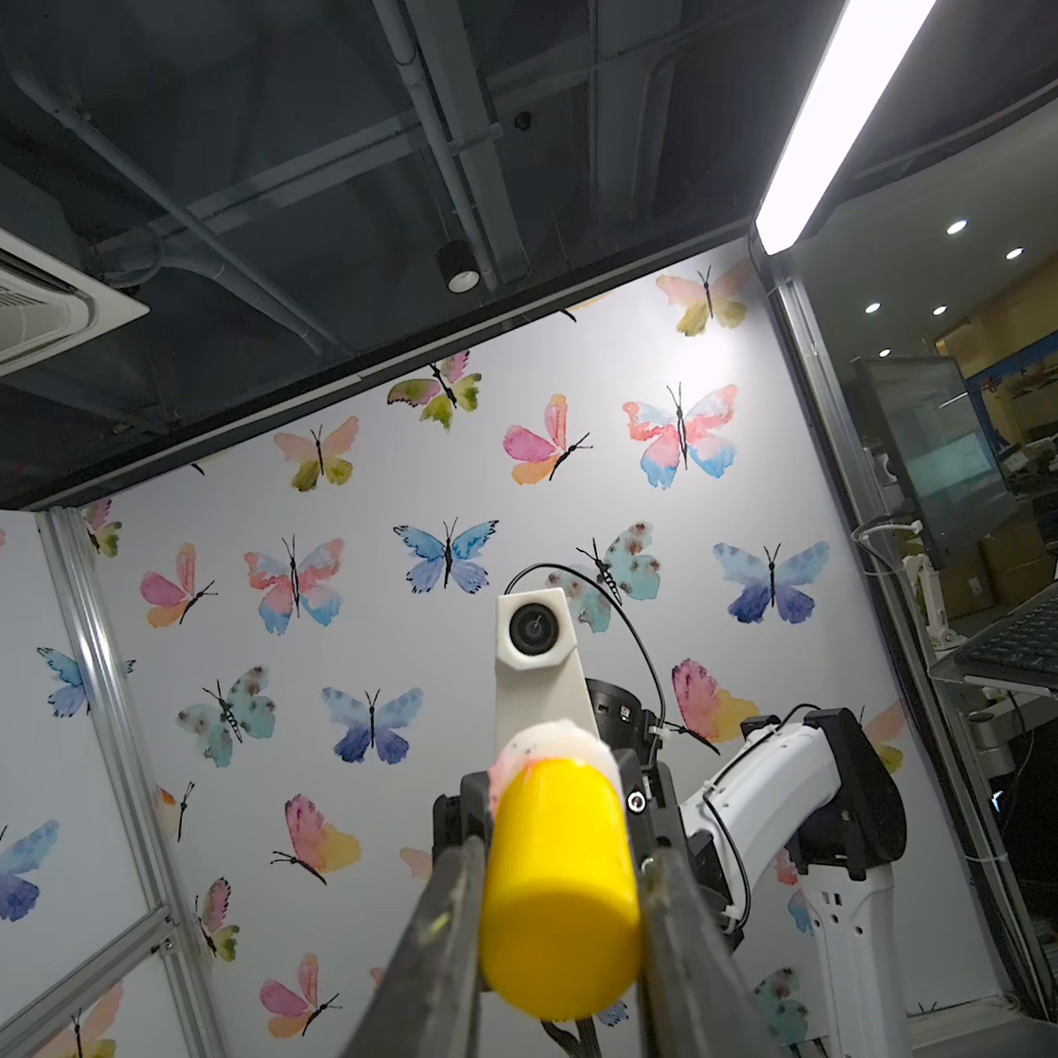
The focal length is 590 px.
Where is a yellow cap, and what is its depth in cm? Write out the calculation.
Position in the image: (561, 901)
Edge pixels: (485, 890), (636, 890)
Size in the image = 636 − 485 = 151 px
Actual size ≈ 2.1 cm
Distance = focal length × actual size / size in the image = 590 × 2.1 / 151 = 8.2 cm
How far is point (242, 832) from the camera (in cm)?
81.5
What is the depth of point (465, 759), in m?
0.793
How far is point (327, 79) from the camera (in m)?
2.273
